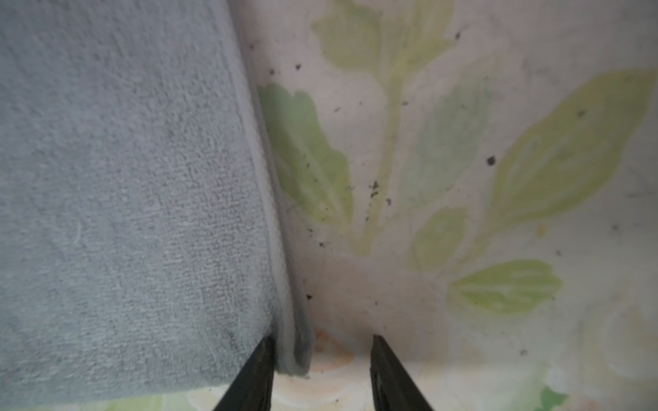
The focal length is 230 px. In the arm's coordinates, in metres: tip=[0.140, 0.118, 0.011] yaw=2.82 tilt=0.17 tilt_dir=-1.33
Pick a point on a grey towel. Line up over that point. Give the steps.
Grey towel: pixel (124, 195)
Spot straight below the gripper: (321, 341)
Error right in the image ≈ -0.065 m
Error up in the image ≈ 0.061 m
Image right, in the arm's axes = (cos(yaw), sin(yaw)) = (cos(2.82), sin(2.82)) = (-0.949, 0.316)
Image up, in the arm's axes = (-sin(yaw), cos(yaw)) = (-0.316, -0.949)
Move = error right × image right + error up × image up = -0.065 × (-0.949, 0.316) + 0.061 × (-0.316, -0.949) = (0.042, -0.078) m
Goal = tip + move = (0.140, 0.118) + (0.042, -0.078) = (0.182, 0.040) m
Distance to move = √(0.042² + (-0.078)²) = 0.089 m
Lined up already (within 0.02 m)? 0.089 ≥ 0.02, so no
